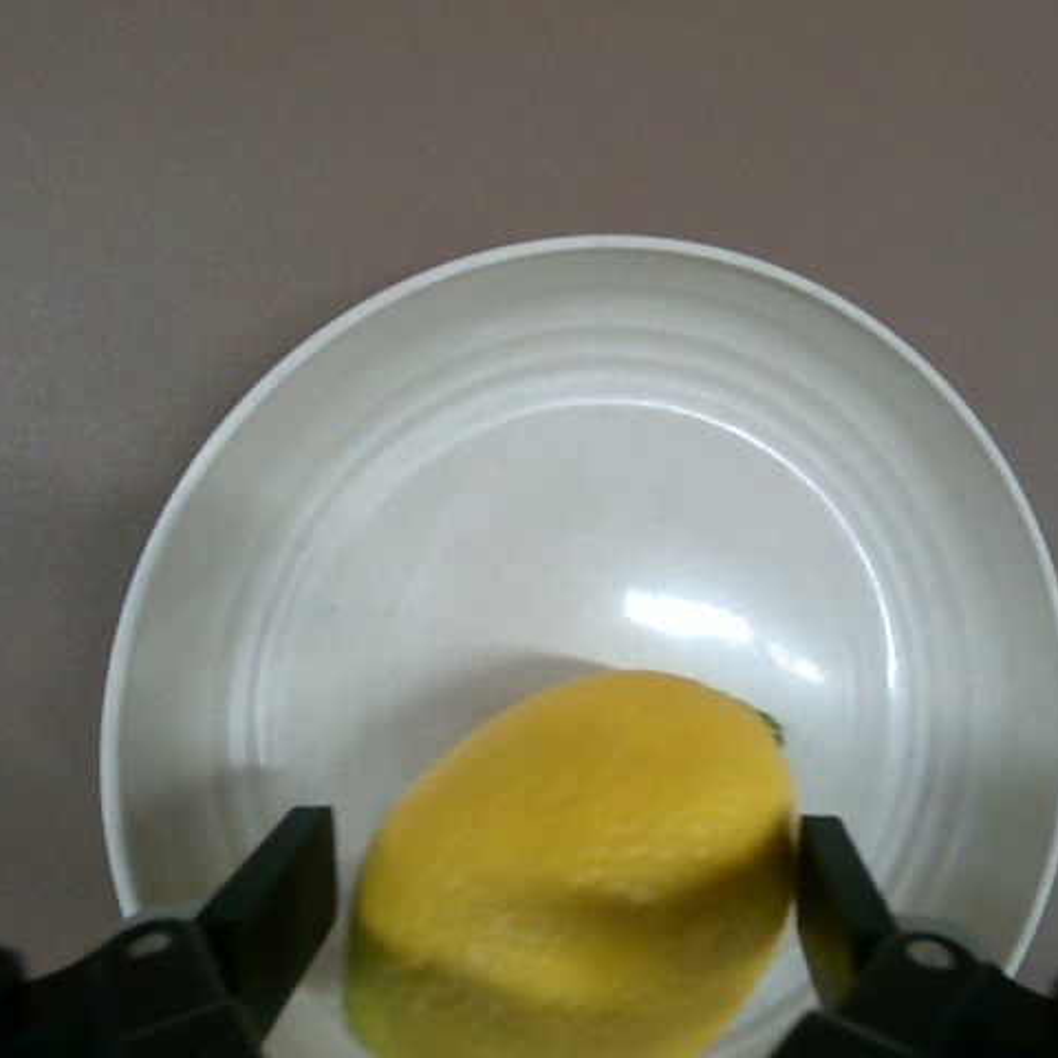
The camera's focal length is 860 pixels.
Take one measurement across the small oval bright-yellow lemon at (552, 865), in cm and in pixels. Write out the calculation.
Physical size ~ 7.1 cm
Endpoints: (364, 865), (794, 865)
Apparent size = 794 - 364 = 430 px
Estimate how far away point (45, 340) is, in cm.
17.2
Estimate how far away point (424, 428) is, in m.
0.18
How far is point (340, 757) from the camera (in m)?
0.17
